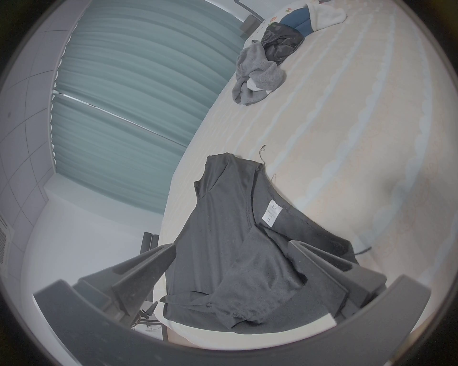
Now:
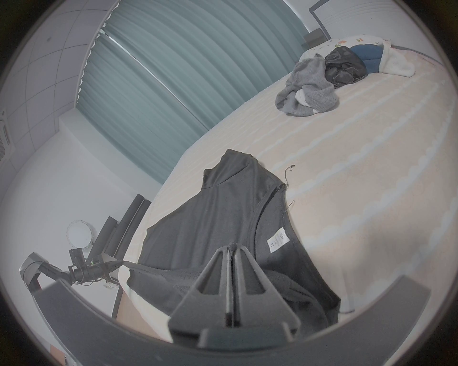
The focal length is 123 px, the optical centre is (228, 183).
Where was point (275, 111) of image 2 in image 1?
[236, 106]
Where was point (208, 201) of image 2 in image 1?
[206, 208]
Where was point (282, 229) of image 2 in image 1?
[272, 201]
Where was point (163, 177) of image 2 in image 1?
[160, 207]
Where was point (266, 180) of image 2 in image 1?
[245, 167]
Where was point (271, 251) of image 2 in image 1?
[270, 225]
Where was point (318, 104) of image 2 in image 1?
[267, 84]
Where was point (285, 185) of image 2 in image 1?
[263, 164]
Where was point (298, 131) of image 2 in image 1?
[259, 115]
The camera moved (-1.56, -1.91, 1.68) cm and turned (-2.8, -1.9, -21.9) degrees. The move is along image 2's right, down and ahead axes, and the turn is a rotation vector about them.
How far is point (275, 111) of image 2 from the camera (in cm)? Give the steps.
In image 1: (236, 106)
Lens distortion: too large to triangulate
Depth by eye ≈ 40.5 cm
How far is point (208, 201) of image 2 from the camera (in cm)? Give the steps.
In image 1: (206, 208)
Lens distortion: small
With the camera's turn undone = (206, 208) rotated by (2.8, 1.9, 21.9) degrees = (204, 193)
Disparity in y = 193 − 201 = -8 px, too small to triangulate
Depth by eye ≈ 31.7 cm
